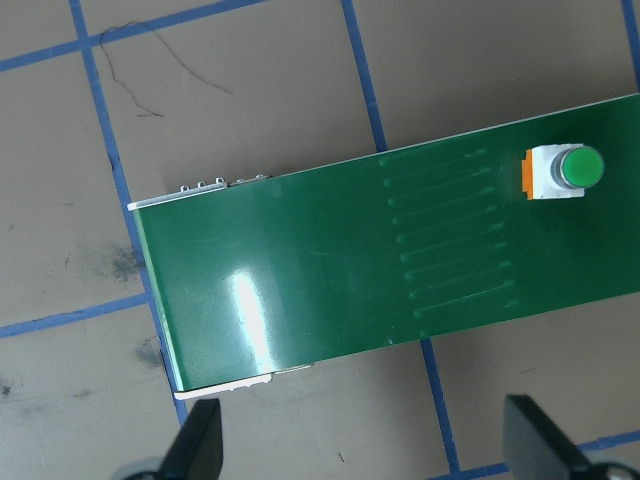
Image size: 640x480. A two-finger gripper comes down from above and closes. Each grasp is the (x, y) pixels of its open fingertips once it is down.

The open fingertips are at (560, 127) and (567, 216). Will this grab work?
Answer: Yes

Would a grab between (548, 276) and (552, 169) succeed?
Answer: No

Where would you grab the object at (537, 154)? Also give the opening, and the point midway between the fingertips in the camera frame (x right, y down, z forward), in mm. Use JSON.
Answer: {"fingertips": [[553, 212], [557, 133]], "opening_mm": 58, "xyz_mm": [168, -47, 338]}

